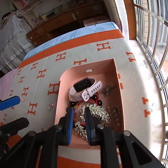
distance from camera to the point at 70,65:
29cm
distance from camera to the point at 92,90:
17cm
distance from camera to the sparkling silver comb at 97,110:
16cm
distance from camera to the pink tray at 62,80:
21cm
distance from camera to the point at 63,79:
21cm
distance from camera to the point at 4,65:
144cm
